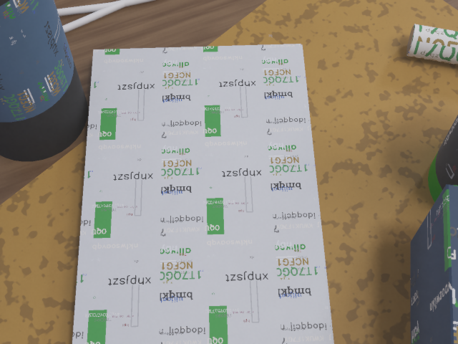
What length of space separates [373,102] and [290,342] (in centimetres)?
14.8

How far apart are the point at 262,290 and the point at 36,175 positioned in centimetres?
13.7

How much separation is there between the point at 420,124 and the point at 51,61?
200mm

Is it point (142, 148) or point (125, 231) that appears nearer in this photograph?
point (125, 231)

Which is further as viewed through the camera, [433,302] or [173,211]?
[173,211]

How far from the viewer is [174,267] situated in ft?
1.073

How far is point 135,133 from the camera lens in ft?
1.187

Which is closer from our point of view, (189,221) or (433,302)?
(433,302)

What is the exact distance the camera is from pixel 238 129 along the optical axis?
0.363 meters

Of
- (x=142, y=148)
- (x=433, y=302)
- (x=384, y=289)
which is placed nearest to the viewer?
(x=433, y=302)

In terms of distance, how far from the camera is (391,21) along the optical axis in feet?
1.353

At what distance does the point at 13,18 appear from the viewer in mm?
279

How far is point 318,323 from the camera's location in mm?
314

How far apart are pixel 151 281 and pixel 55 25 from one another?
0.126 metres

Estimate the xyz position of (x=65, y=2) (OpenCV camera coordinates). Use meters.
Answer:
(-0.100, -0.104, 0.420)

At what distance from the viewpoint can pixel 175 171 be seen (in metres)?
0.351

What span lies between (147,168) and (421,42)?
0.169 metres

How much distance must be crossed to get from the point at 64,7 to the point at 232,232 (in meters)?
0.185

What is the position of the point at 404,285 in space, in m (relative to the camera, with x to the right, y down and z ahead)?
(0.086, 0.056, 0.336)

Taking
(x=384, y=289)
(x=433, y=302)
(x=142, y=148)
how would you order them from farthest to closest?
(x=142, y=148), (x=384, y=289), (x=433, y=302)

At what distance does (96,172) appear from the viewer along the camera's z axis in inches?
13.82

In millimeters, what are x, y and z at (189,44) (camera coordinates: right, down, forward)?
(-23, -75, 405)

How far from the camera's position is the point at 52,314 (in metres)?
0.329
